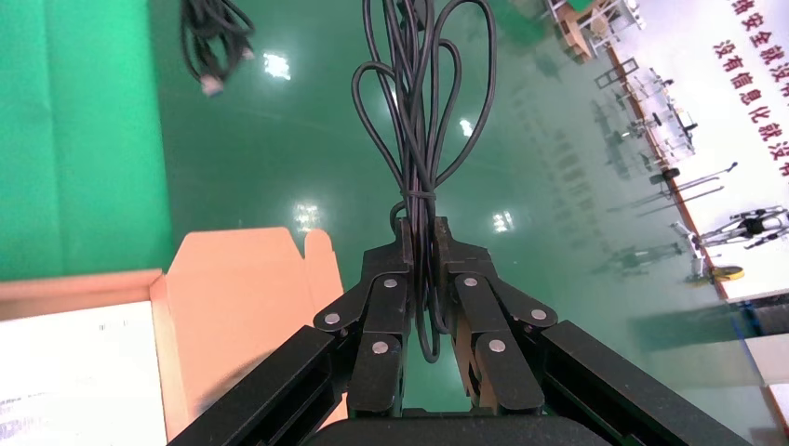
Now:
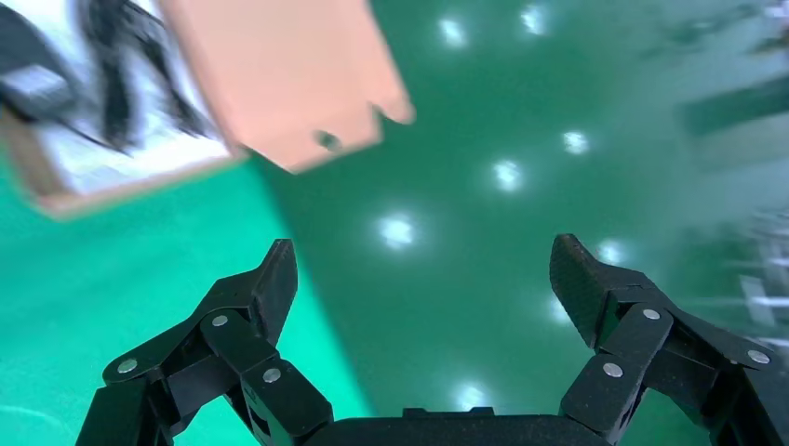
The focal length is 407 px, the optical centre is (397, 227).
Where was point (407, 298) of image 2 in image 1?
out of view
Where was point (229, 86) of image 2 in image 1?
[192, 398]
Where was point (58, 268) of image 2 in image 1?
out of view
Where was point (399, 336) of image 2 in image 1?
out of view
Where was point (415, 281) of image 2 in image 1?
out of view
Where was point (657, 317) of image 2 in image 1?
on the gripper
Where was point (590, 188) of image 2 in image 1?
out of view
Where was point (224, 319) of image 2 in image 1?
on the gripper
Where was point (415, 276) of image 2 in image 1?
out of view
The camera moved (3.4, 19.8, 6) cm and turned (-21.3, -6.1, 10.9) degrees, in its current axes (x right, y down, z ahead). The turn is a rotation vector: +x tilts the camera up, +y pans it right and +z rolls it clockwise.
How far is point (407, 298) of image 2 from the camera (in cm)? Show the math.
In image 1: out of view, so can't triangulate
Depth ~ 57.0 cm
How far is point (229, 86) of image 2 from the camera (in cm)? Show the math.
In image 1: (192, 398)
Lens distortion: small
With the camera's turn undone = (192, 398) rotated by (21.3, 6.1, -10.9) degrees = (277, 261)
Disparity in y = 261 - 86 = 175 px
Pixels from centre = 261 - 227 = 34 px
Depth = (focal length * move down - pixels from centre * move ahead) / disparity = (407 * 19.8 - 34 * 6) / 175 = (8058.6 - 204) / 175 = 7854.6 / 175 = 44.9 cm
